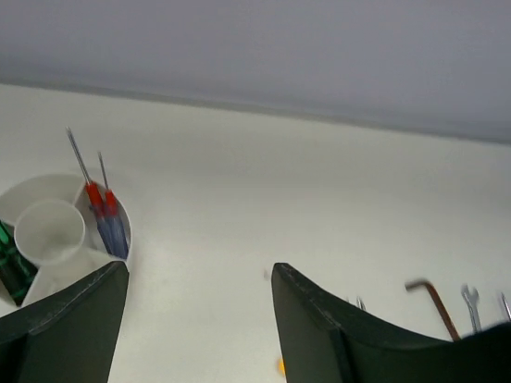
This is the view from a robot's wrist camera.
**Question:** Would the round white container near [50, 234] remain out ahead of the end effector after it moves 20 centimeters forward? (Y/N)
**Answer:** N

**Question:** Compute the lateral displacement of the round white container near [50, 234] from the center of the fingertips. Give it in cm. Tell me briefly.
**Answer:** 15.2 centimeters left, approximately.

